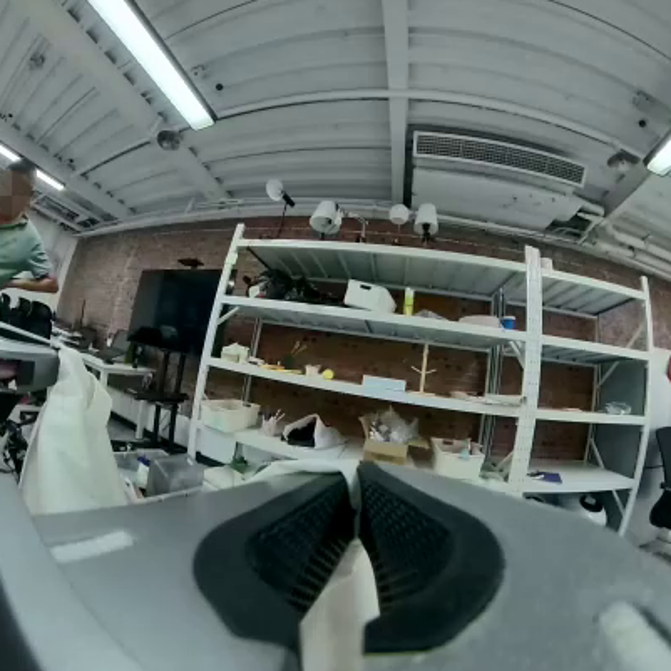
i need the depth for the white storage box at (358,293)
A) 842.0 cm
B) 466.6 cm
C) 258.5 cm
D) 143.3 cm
D
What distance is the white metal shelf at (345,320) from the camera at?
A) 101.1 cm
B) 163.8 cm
B
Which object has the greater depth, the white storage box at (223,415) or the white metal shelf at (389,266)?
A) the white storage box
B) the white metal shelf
B
